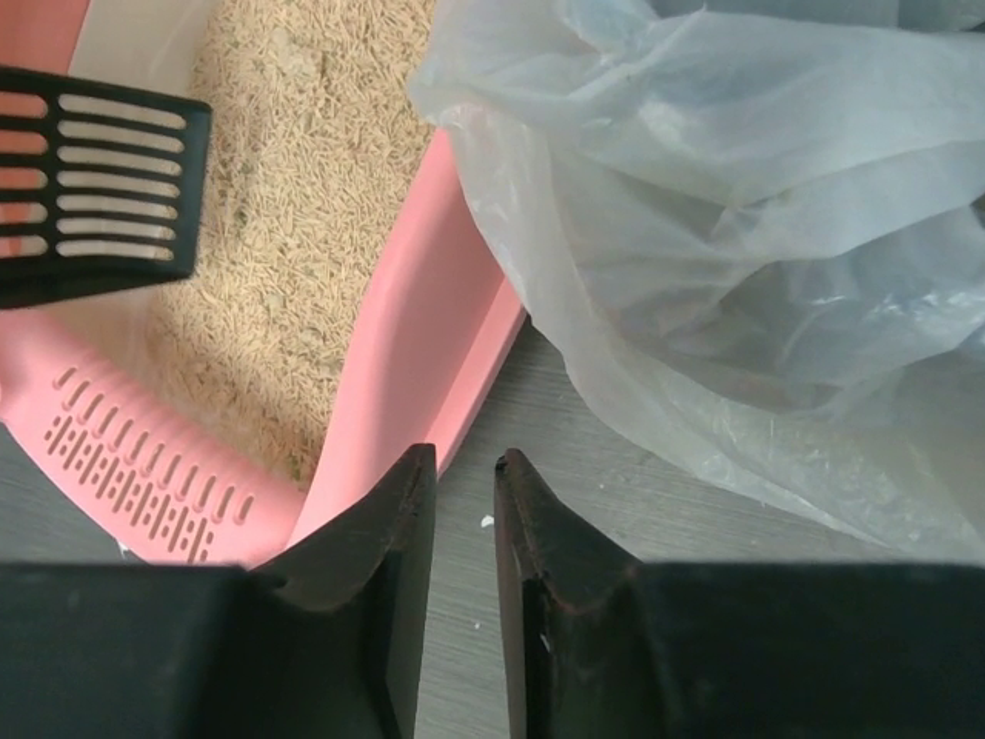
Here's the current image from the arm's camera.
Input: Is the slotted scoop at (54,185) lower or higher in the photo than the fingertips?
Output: Higher
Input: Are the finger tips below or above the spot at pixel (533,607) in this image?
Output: Above
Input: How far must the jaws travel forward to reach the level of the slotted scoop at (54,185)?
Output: 17.0 centimeters
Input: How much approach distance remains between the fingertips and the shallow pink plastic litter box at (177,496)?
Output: 8.9 centimeters
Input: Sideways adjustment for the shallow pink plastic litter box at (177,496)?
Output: Left 14.8 centimeters
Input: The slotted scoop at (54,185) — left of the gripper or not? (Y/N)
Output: Y
